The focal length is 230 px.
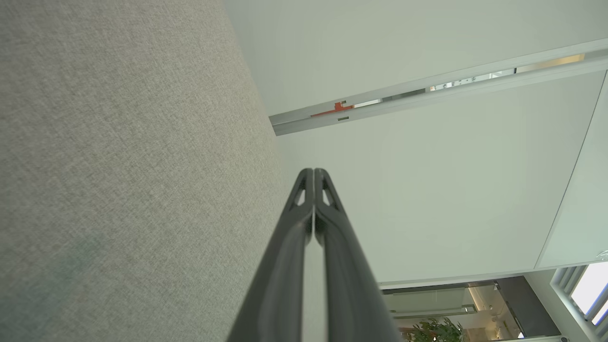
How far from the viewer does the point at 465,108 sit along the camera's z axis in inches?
26.83

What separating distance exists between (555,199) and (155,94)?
1.229 m

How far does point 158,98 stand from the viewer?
0.612 feet

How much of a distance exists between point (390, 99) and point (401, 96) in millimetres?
30

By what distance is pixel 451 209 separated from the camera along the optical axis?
0.884 m

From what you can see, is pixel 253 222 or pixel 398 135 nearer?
pixel 253 222

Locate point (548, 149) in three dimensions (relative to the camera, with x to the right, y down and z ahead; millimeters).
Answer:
(794, -41, 716)

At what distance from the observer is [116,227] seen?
5.53 inches

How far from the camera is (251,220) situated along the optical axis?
0.285 m

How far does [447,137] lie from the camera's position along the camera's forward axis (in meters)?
0.736

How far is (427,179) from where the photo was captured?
82.6 cm

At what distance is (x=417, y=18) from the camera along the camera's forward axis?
579mm

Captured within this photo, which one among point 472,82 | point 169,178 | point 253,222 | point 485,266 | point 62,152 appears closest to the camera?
point 62,152

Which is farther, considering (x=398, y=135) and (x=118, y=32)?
(x=398, y=135)

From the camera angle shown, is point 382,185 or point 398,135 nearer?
point 398,135

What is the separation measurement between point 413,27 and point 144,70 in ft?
2.115

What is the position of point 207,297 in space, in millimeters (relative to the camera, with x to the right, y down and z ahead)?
(-85, 118, 200)

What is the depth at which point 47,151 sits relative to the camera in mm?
114

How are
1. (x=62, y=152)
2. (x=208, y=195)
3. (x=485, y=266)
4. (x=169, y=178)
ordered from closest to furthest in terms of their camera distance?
(x=62, y=152)
(x=169, y=178)
(x=208, y=195)
(x=485, y=266)

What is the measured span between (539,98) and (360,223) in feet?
2.328

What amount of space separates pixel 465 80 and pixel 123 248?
81.4 centimetres

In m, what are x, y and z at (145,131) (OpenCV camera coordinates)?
(-0.118, -0.023, 0.170)

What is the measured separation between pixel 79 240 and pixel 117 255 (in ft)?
0.078
